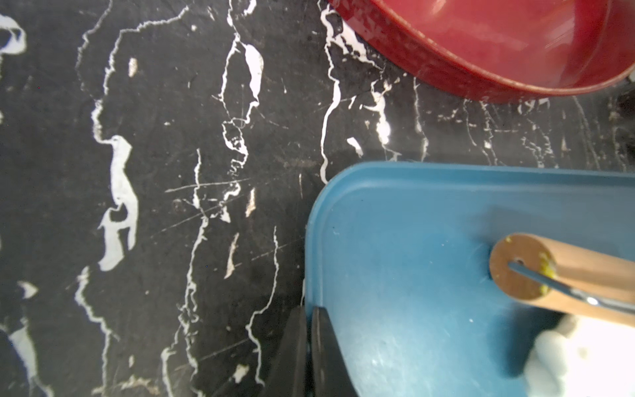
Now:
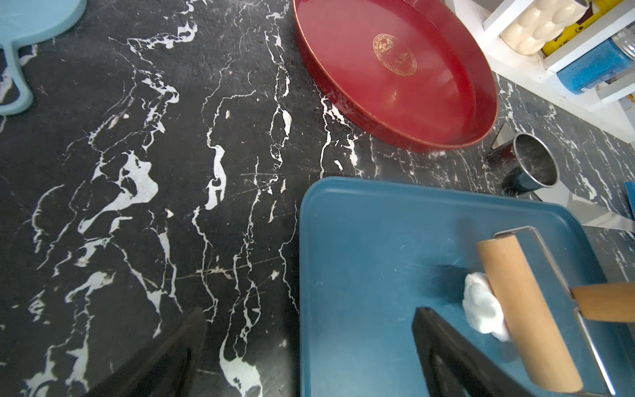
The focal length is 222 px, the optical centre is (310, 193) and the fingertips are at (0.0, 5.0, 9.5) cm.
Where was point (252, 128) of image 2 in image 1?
[184, 90]
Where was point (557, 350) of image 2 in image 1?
out of view
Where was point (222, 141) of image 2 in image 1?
[125, 127]
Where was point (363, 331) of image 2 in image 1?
out of view
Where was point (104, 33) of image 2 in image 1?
out of view
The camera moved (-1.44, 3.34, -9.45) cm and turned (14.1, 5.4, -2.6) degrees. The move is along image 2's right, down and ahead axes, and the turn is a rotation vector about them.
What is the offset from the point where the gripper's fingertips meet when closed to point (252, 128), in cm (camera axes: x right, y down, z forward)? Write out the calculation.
Same point in image 1: (184, 90)
Lens distortion: small
Without the rotation = (184, 90) rotated by (-14.1, -5.4, 2.6) degrees = (170, 141)
Parallax in x = 170 - 252 = -82 px
Pixels from centre = 170 - 310 = -140 px
Depth = (focal length * move right - pixels from centre * move ahead) / parallax = (222 * (-1.44) - (-140) * (-9.45)) / (-82) = (-319.68 - 1323) / (-82) = -1642.68 / (-82) = 20.0 cm
Right of the camera ~ -5.3 cm
Down from the camera ~ -5.5 cm
Offset = (right, down, depth) - fingertips = (-5.3, -5.5, 20.0) - (0.0, 5.0, 9.5) = (-5.3, -10.5, 10.5) cm
Is that point where the fingertips would close? no
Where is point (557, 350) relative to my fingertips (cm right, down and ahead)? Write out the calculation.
Same point in image 1: out of view, so can't triangulate
Estimated depth ~ 15.6 cm
Right of the camera ~ 17.4 cm
Down from the camera ~ 10.3 cm
Offset = (right, down, depth) - fingertips = (17.4, 10.3, 15.6) - (0.0, 5.0, 9.5) = (17.4, 5.3, 6.1) cm
Is that point where the fingertips would close? no
